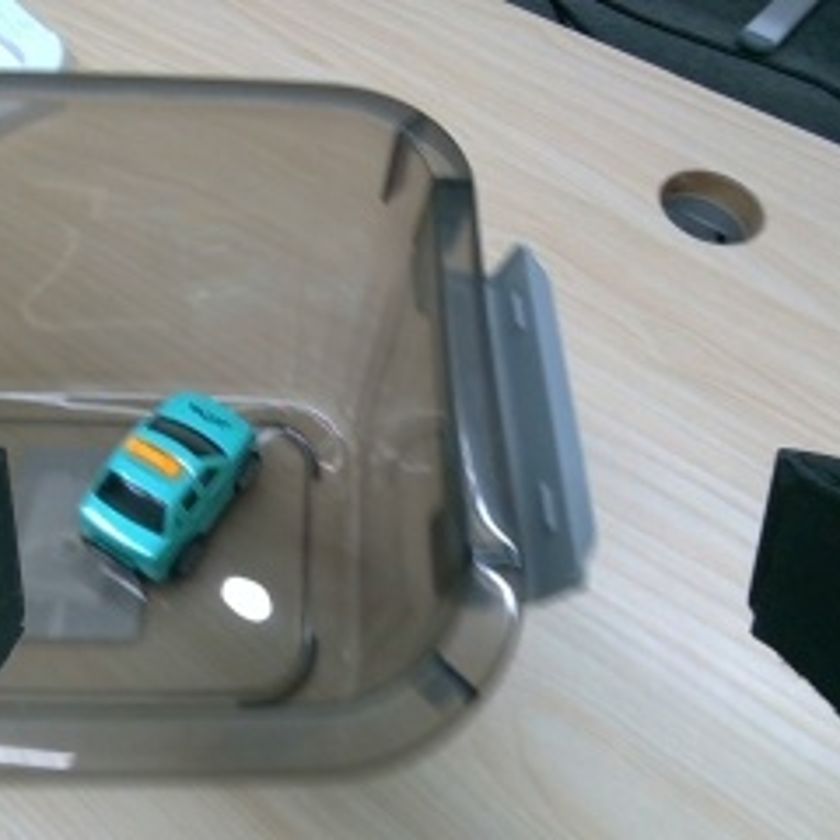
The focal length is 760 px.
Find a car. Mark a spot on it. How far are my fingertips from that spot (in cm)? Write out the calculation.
Where the fingertips would meet: pixel (376, 478), depth ≈ 11.2 cm
Car: pixel (166, 484), depth ≈ 24.8 cm
Forward = object depth − fingertip depth = 24.8 − 11.2 = 13.6 cm
Right of the fingertips ≈ -5.8 cm
Down from the fingertips ≈ 1.2 cm
Straight-line distance = √(forward² + right² + down²) = √(13.6² + (-5.8)² + 1.2²) = 14.8 cm
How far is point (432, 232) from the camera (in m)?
0.176
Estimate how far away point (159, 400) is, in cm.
29.8
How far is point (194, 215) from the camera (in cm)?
22.5
